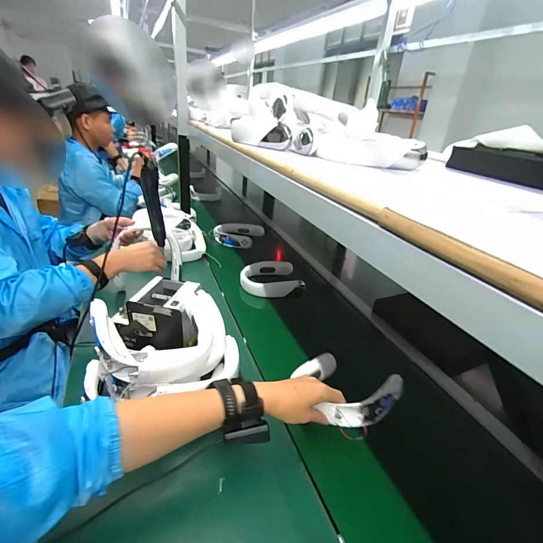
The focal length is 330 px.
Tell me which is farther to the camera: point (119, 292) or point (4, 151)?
point (119, 292)

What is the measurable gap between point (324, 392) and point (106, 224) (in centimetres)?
83.0

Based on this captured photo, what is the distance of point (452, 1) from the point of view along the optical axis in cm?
154.0

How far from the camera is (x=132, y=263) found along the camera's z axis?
33.85 inches

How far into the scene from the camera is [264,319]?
44.55 inches

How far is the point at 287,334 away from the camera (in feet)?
3.61

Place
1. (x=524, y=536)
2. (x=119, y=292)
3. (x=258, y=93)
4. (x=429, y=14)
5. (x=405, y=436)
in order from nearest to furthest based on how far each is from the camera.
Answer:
(x=524, y=536)
(x=405, y=436)
(x=258, y=93)
(x=119, y=292)
(x=429, y=14)

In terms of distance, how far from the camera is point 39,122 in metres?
0.75

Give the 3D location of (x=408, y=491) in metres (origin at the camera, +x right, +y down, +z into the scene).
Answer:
(0.330, 0.530, 0.738)

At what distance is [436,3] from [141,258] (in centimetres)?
171.6

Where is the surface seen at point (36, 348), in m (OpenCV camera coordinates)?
(-0.626, 0.210, 0.886)

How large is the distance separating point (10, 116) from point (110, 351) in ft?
1.88

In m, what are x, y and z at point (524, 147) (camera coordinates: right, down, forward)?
(0.580, -0.281, 0.760)

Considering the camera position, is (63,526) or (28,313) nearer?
(63,526)

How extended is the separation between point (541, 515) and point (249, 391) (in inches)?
25.63

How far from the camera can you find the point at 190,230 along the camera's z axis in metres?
1.34

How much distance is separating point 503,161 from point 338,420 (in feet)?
2.41

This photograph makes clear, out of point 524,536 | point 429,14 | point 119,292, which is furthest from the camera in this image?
point 429,14

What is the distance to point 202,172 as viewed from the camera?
8.994ft

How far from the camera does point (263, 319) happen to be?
3.716 feet

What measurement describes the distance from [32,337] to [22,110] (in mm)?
546

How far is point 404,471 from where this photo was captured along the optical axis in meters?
0.77

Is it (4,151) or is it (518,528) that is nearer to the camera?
(518,528)
